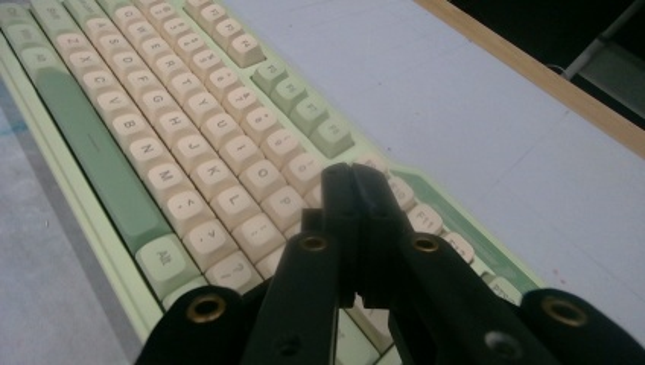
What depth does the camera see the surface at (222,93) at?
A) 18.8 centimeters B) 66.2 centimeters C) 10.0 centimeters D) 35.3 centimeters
A) 18.8 centimeters
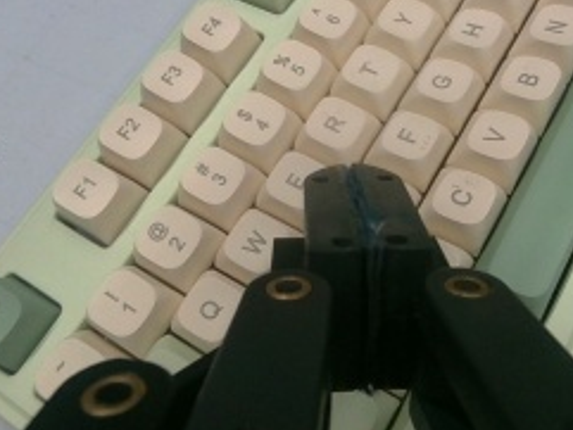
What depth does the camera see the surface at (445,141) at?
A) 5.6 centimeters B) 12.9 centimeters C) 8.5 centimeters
B) 12.9 centimeters
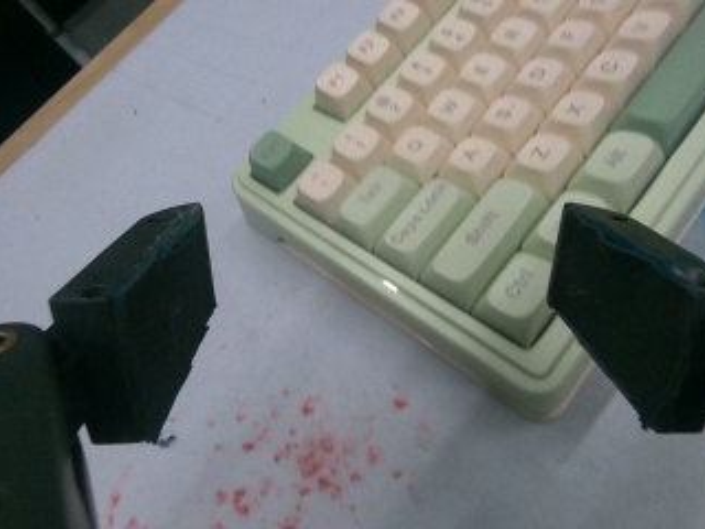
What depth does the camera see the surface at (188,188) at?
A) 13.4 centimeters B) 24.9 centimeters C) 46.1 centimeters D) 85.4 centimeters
B) 24.9 centimeters
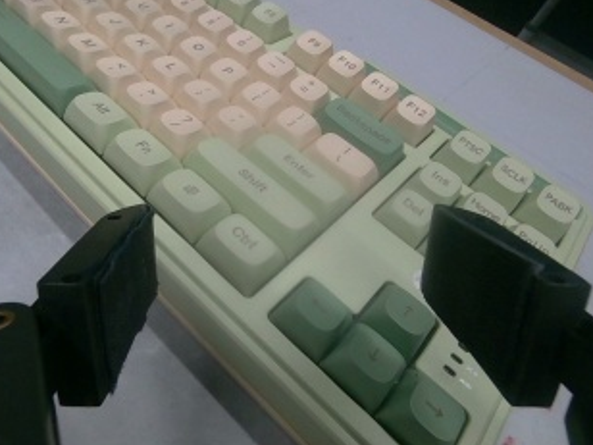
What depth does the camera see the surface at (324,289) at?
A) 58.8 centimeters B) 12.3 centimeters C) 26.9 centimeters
B) 12.3 centimeters
